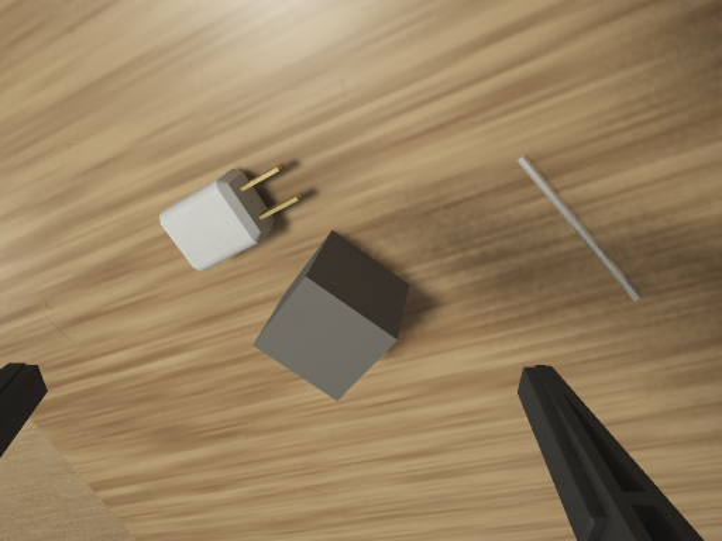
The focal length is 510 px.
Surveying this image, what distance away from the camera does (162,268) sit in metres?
0.234

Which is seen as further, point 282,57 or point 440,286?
point 440,286

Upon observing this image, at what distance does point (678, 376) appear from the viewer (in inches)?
8.30

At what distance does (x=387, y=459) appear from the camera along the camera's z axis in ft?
0.872

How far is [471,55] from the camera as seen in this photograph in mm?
169

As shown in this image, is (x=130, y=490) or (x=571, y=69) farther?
(x=130, y=490)

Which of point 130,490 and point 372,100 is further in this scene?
point 130,490

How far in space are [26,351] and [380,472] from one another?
0.662ft

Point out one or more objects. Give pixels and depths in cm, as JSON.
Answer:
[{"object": "block", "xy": [336, 317], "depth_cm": 18.0}, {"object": "charger", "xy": [222, 219], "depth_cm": 19.2}]

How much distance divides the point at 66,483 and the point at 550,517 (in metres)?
1.617

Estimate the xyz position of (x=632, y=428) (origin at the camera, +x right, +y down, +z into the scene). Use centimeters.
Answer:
(12.1, 7.0, 22.8)

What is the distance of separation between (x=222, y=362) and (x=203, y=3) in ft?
0.523

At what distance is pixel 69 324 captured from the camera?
0.262m

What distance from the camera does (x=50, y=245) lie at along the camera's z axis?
24.0 centimetres

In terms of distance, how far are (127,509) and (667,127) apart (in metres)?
0.362

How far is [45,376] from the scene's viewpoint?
0.935 feet

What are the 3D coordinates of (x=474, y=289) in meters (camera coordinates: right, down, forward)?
(0.046, 0.008, 0.209)

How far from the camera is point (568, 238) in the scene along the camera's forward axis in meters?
0.192
